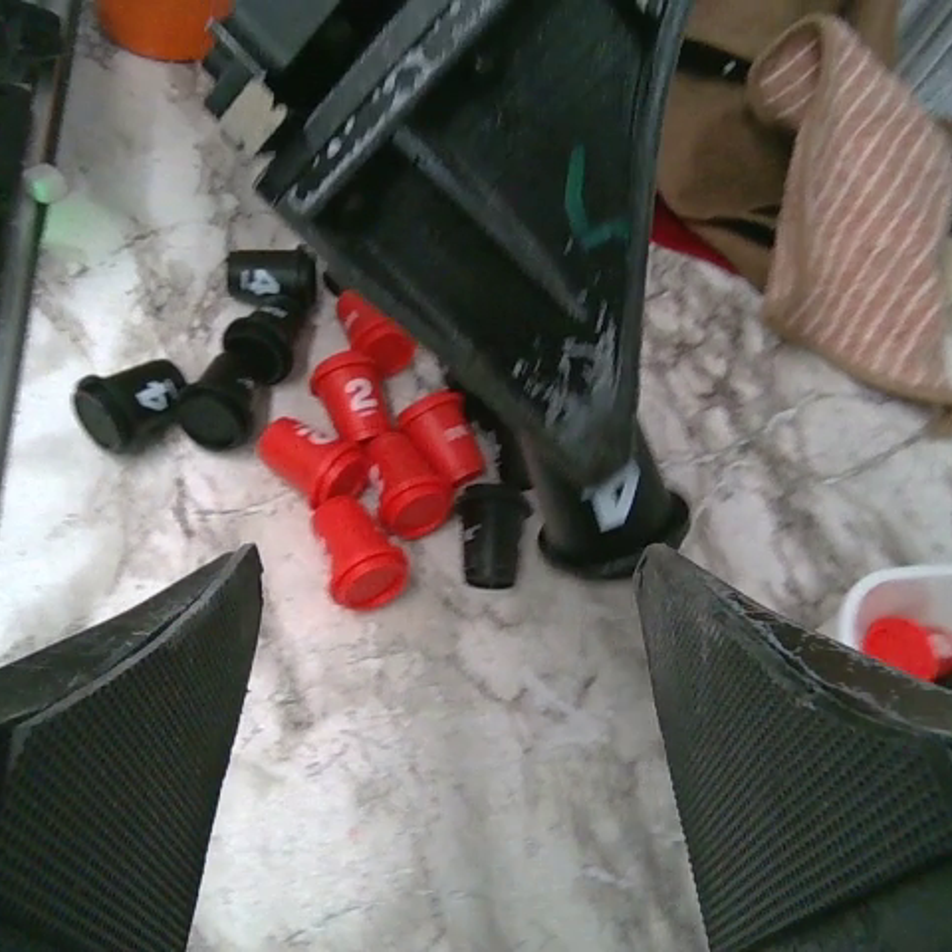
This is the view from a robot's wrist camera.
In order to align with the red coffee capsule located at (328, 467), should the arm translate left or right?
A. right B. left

B

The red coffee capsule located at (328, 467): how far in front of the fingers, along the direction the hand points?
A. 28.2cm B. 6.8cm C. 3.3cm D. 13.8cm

D

